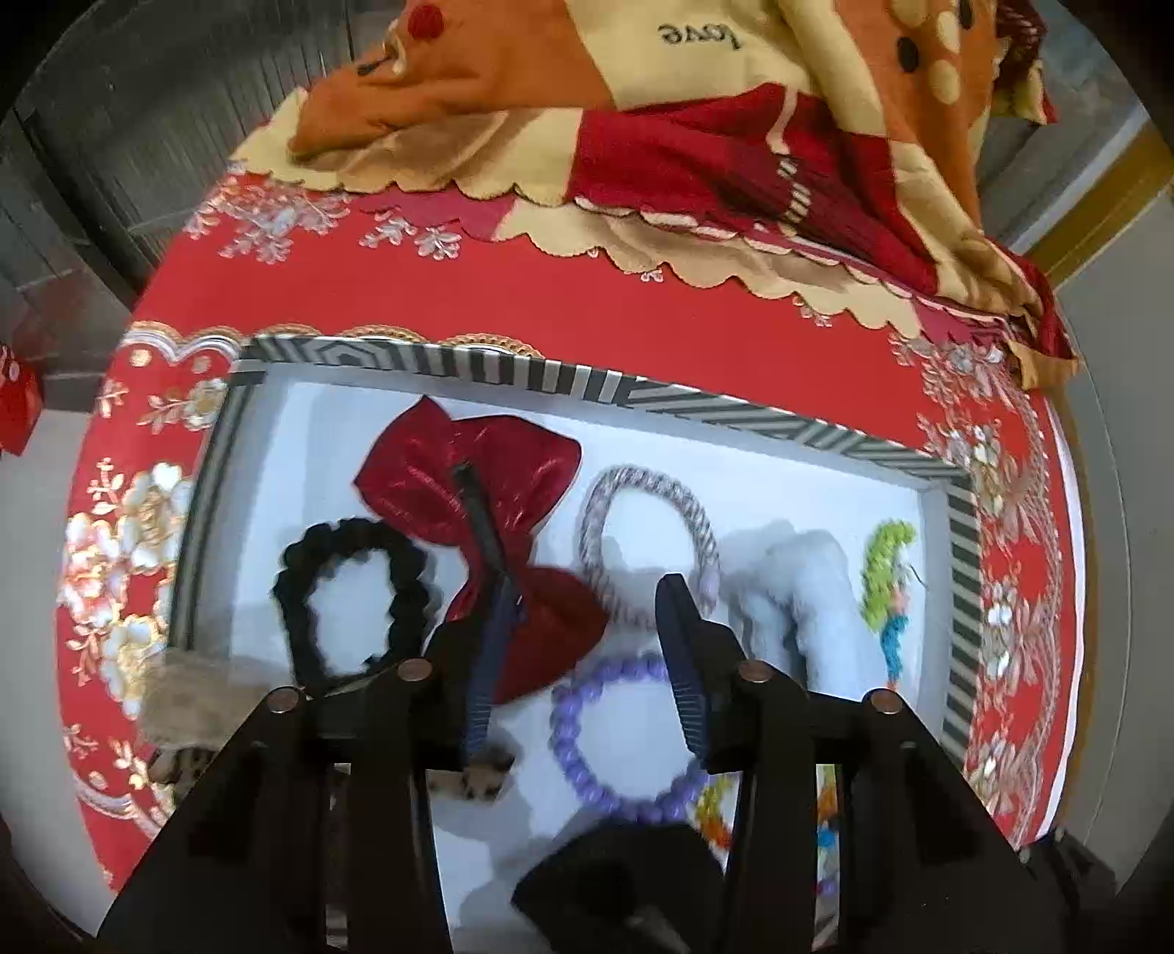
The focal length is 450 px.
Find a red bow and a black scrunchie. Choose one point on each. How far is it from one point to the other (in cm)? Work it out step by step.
Red bow: at (527, 465), depth ≈ 15.6 cm
Black scrunchie: at (323, 544), depth ≈ 14.3 cm
Difference in the image plane ≈ 7.9 cm
Depth difference = 15.6 − 14.3 = 1.3 cm
Total distance = √(difference in the image plane² + depth difference²) = √(7.9² + 1.3²) = 8.0 cm
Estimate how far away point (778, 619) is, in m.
0.141
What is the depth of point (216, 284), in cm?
17.9
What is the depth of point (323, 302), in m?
0.185
